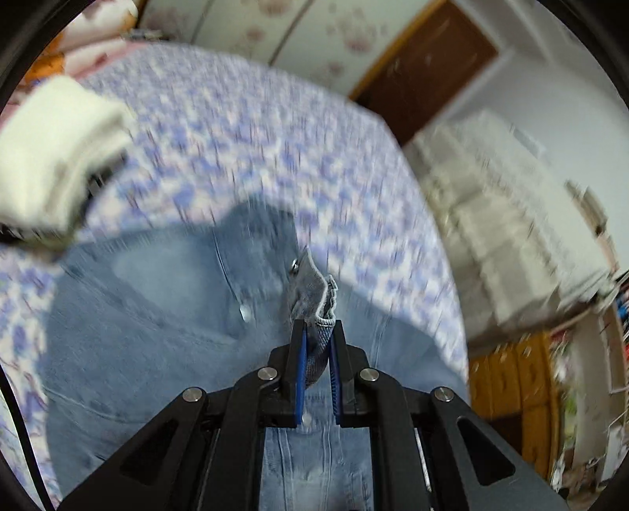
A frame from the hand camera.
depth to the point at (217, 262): 38 cm
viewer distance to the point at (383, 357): 46 cm
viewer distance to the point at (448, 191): 122 cm
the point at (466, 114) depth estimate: 128 cm
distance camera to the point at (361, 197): 73 cm
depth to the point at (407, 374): 47 cm
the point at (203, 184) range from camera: 45 cm
